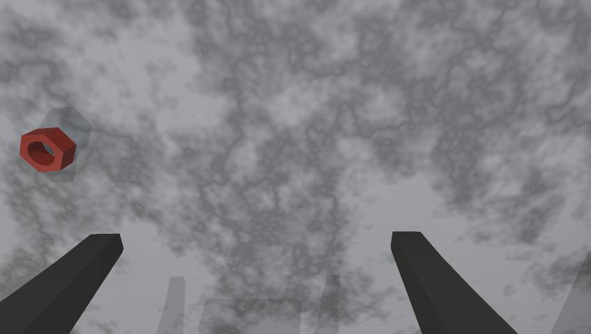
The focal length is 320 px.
Question: sideways + vertical offset from gripper axis to point (406, 126)
In inches, please.
Answer: The offset is 2.1 in right and 0.4 in up.

Question: to reach point (366, 30) the gripper should move how much each direction in its frame
In inches, please.
Answer: 1.4 in right, 1.8 in up and 2.3 in forward to reach point (366, 30).

Question: hmm, the nut seen at (42, 155)... left of my hand or right?
Answer: Left!

Question: how should u move the fingers to reach point (354, 101) (side, height, depth)
In inches, please.
Answer: Should be 1.3 in right, 0.8 in up and 2.4 in forward.

Question: Tool tip moves 1 in along its heading. Still short of the nut seen at (42, 155) afterwards? Return a boolean.
Answer: true

